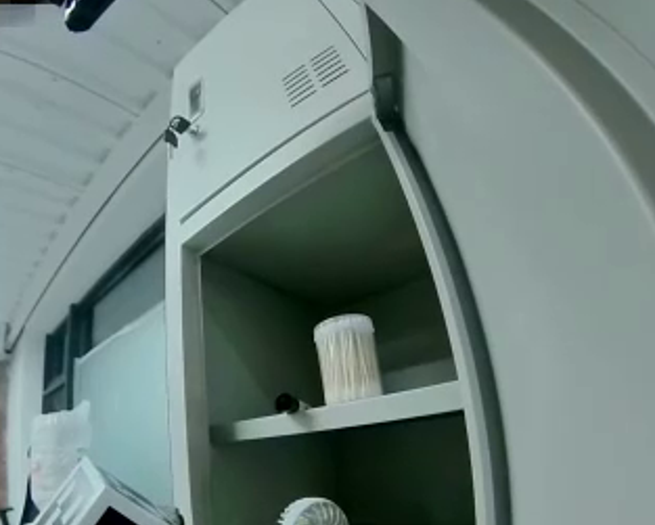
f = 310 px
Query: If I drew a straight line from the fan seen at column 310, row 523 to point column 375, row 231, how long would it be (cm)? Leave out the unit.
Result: 37
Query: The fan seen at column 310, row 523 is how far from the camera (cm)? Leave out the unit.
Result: 19
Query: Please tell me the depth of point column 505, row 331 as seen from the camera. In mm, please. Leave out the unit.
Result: 153
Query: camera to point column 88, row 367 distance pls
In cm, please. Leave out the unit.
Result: 191
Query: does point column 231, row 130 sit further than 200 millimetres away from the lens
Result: yes
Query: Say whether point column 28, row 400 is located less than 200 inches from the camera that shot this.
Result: yes
